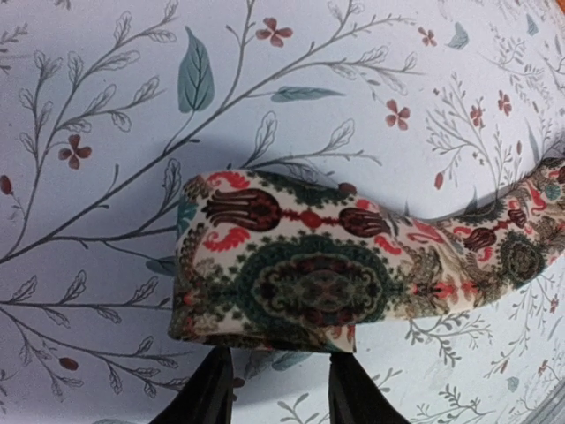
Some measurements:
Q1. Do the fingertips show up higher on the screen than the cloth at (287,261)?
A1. No.

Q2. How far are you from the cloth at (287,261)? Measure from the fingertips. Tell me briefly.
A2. About 3.9 cm.

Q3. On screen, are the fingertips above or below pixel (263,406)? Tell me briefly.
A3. In the photo, the fingertips are above pixel (263,406).

